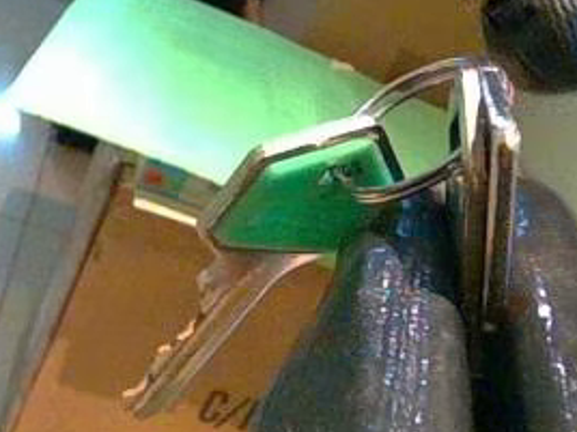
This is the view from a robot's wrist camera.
Seen from the camera, the green-headed key seen at (308, 192) lies at a depth of ten centimetres.
In this image, the depth of the spot at pixel (57, 74) is roughly eighty-one centimetres.
Along the camera's viewing axis, the spot at pixel (405, 198) is nine centimetres out.
The spot at pixel (453, 280) has a depth from the camera of eight centimetres.
